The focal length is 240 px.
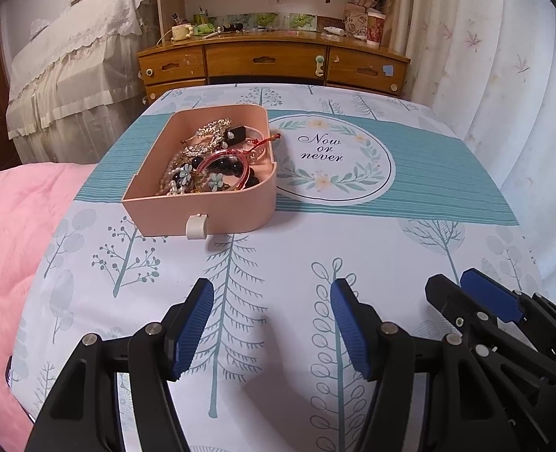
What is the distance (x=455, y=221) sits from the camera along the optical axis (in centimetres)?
22.2

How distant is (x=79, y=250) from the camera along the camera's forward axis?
185mm

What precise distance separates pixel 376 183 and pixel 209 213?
7.43 inches

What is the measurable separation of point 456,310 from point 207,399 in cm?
16.1

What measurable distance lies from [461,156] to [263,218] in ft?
1.266

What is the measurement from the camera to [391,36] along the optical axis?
0.760 m

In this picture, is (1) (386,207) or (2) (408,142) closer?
(1) (386,207)

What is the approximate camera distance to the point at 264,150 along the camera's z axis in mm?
275

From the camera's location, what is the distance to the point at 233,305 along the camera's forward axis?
0.545ft

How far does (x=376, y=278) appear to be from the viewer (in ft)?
0.593

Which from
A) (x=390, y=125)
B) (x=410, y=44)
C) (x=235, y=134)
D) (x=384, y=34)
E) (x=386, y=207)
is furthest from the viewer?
(x=384, y=34)

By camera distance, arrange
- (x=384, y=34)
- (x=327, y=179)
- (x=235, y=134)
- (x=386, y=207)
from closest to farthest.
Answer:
(x=386, y=207) < (x=327, y=179) < (x=235, y=134) < (x=384, y=34)

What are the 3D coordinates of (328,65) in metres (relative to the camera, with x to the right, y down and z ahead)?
(0.204, -0.627, 0.752)

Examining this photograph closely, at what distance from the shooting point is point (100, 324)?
143mm

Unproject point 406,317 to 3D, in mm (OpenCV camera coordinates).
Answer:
(103, 74, 158)

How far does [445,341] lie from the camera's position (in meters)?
0.063

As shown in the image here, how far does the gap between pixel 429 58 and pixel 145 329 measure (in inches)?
39.00

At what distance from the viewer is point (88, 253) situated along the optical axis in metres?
0.184

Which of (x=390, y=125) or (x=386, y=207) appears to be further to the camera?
(x=390, y=125)

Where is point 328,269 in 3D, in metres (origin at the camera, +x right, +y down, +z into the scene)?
(0.041, 0.036, 0.187)

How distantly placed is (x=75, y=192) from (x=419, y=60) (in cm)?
120.8

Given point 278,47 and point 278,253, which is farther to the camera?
point 278,47

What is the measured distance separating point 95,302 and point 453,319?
0.867 ft
